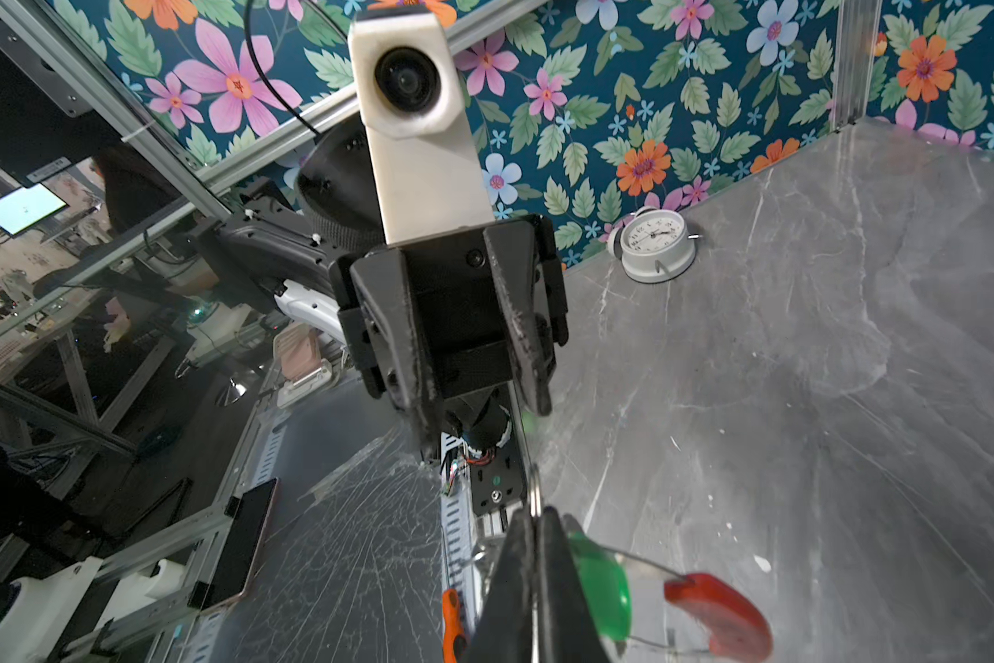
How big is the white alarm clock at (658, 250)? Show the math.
True span: about 11.8 cm
Edge pixels: (633, 218), (678, 274)
Span in the image = sqrt((678 - 633)^2 + (274 - 218)^2) = 72 px
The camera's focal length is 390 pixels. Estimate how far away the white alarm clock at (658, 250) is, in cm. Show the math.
Depth = focal length * true span / span in the image = 390 * 11.8 / 72 = 63.9 cm
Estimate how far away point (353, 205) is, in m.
0.228
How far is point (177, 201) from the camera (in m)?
0.655
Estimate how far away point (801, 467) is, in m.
0.377
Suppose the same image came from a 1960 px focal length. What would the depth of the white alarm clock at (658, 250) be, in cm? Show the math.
Depth = focal length * true span / span in the image = 1960 * 11.8 / 72 = 321.2 cm
